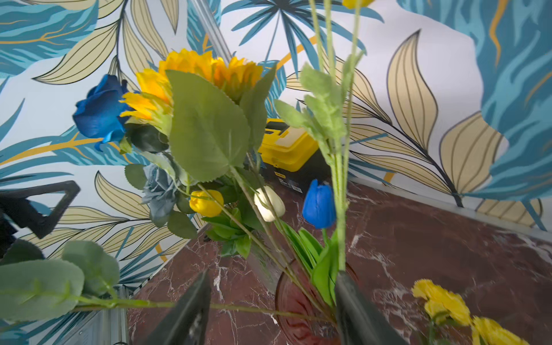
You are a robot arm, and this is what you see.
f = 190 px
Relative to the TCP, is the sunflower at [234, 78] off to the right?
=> No.
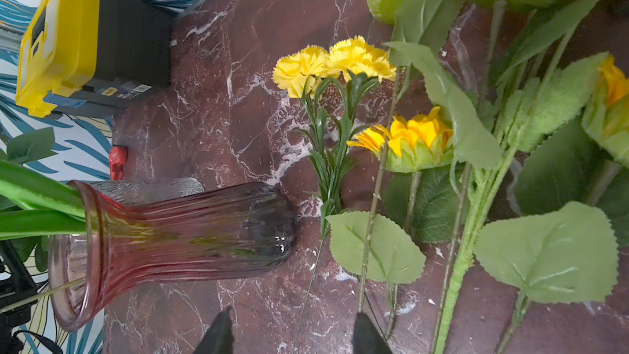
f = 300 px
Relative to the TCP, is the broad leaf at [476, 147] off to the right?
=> Yes.
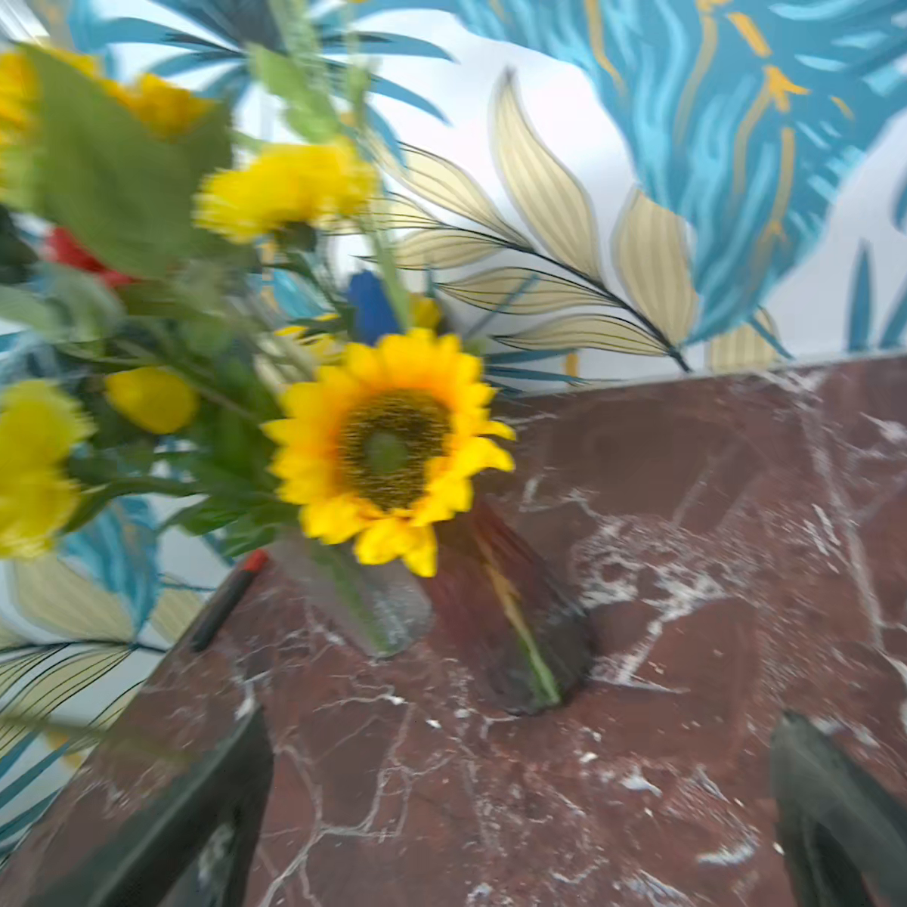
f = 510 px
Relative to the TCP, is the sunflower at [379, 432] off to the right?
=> No.
